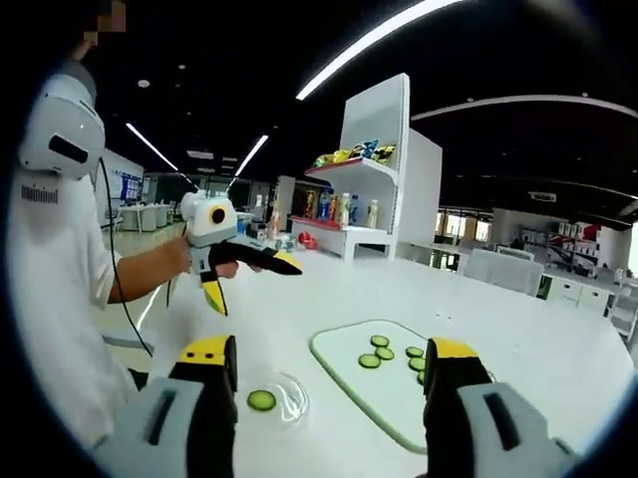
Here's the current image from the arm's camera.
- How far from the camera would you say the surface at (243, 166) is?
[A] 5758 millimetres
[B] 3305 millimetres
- A
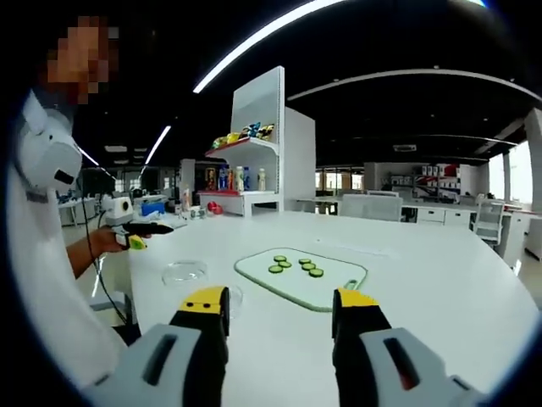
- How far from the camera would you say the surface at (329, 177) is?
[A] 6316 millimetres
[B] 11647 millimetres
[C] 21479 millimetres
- A
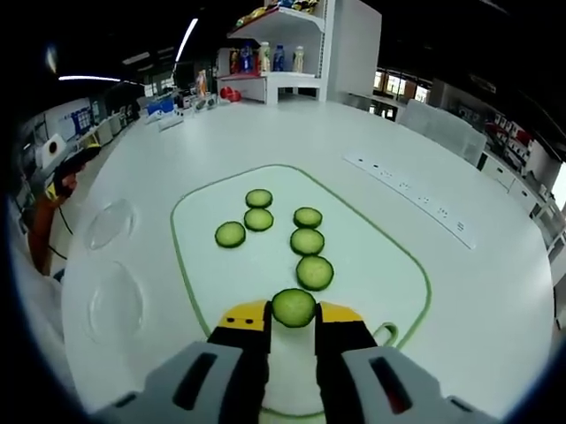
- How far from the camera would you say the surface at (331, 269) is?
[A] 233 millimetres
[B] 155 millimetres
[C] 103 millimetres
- B
